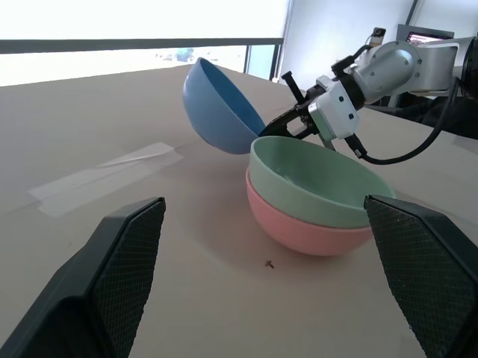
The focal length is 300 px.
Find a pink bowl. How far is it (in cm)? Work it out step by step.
Position in the image: (299, 227)
Endpoints: (248, 197), (352, 248)
Apparent size = √((352 − 248)² + (248 − 197)²) = 116 px
Actual size ≈ 9.9 cm
Distance from the camera = focal length × actual size ÷ apparent size = 300 × 9.9 ÷ 116 = 25.6 cm
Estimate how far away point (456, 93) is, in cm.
30.7
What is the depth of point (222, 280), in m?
0.242
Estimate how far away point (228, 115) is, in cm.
31.2
